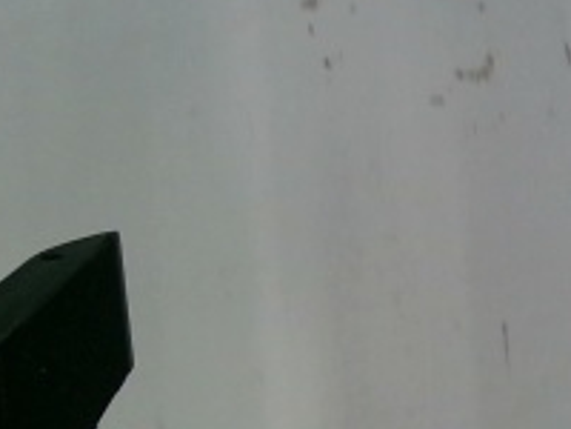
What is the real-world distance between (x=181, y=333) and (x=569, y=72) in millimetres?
167

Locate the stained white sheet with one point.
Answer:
[378,170]

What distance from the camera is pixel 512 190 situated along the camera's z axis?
0.711 feet

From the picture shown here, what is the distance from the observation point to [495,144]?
21.8cm

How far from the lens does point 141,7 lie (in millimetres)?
225

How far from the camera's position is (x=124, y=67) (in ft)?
0.74

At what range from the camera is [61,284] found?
0.268ft

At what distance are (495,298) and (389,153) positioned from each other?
6.4 centimetres

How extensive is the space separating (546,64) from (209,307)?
14.9cm

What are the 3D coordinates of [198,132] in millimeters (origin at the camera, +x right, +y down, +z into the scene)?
(-30, -29, 222)

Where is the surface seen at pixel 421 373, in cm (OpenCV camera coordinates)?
(4.8, 5.6, 21.5)

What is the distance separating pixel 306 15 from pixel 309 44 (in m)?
0.01

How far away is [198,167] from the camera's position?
0.22 meters

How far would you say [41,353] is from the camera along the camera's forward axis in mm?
76

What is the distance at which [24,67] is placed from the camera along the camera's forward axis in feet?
0.74
